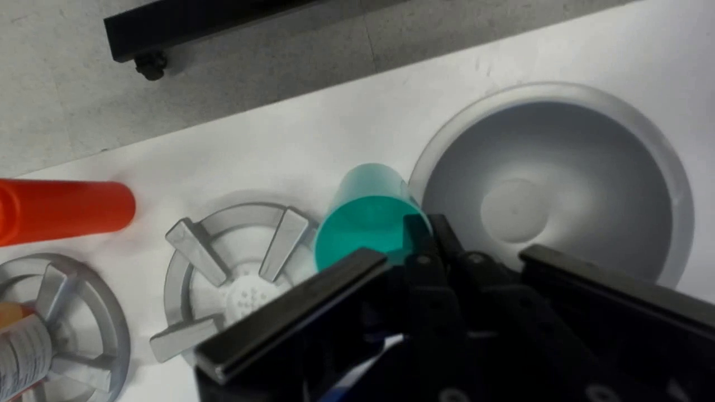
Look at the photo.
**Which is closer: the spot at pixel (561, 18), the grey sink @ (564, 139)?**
The nearer to the camera, of the spot at pixel (561, 18) and the grey sink @ (564, 139), is the grey sink @ (564, 139).

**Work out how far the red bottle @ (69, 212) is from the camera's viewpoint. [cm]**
The camera's distance to the red bottle @ (69, 212) comes out to 23.6 cm.

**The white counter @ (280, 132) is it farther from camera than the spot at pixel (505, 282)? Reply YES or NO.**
YES

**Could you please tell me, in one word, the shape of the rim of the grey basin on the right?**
Round

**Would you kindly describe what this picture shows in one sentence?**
A black gripper is positioned over a white surface by a teal cup, with a grey basin, two spoked grey burners, a red bottle-like object and a partly visible labelled container around it.

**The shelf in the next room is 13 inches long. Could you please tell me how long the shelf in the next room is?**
13 inches long

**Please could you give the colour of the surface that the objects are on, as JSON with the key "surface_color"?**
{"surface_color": "white"}

